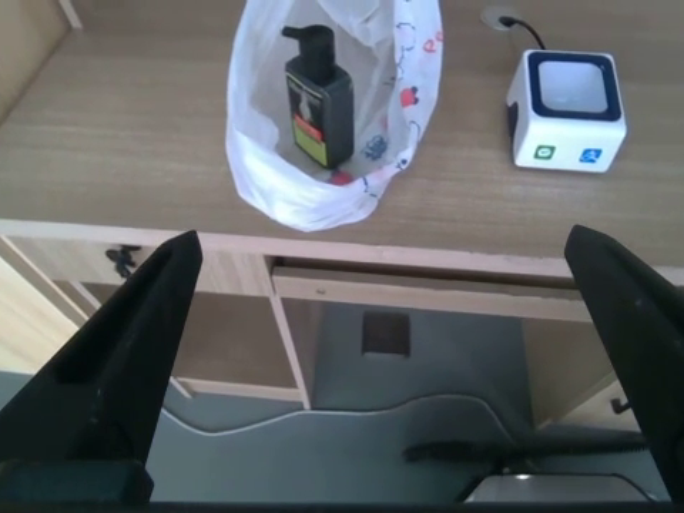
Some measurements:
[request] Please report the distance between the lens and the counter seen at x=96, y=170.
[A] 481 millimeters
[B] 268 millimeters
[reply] [A] 481 millimeters
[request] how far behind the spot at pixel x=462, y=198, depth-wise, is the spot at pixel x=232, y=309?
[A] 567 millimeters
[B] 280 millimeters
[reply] [A] 567 millimeters
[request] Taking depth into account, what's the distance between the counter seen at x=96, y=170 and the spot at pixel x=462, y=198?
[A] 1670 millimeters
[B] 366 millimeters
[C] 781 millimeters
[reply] [B] 366 millimeters
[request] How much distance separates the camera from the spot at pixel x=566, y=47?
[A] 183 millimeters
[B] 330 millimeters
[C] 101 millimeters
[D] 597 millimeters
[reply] [D] 597 millimeters
